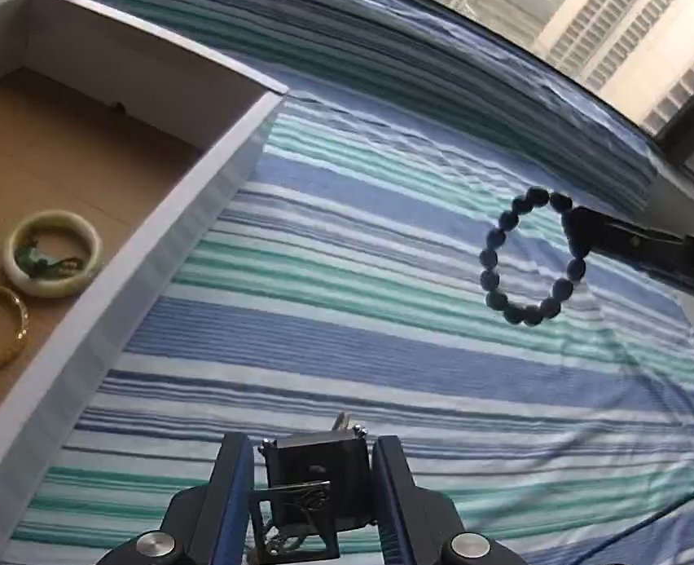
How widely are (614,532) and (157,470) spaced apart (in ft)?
1.457

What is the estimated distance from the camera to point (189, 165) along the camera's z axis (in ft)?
1.473

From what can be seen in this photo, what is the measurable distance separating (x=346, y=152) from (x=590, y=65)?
0.681m

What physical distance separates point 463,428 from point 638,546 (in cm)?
26.8

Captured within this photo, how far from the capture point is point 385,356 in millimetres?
421

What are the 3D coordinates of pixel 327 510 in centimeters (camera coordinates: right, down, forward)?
(-0.4, 5.4, 11.1)

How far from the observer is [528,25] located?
83.2 cm

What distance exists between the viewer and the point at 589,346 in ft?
1.912

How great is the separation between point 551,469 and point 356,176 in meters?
0.372

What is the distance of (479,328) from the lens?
1.640 ft

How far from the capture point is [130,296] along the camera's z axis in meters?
0.266

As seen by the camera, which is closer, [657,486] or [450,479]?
[450,479]

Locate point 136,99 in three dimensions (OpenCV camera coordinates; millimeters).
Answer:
(-204, -185, 445)

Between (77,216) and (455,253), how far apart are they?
391mm

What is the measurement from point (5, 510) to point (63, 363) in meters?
0.086

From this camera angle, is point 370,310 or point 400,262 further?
point 400,262

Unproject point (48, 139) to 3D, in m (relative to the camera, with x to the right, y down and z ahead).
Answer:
(-0.271, -0.138, 0.393)

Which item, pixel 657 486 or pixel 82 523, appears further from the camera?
pixel 657 486

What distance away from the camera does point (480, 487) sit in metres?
0.383

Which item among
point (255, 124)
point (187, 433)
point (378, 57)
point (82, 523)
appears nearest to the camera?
point (82, 523)

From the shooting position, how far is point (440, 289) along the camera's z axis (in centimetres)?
50.8

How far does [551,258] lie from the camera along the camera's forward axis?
65.9cm

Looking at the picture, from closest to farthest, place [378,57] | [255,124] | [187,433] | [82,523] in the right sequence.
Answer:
[82,523] < [187,433] < [255,124] < [378,57]
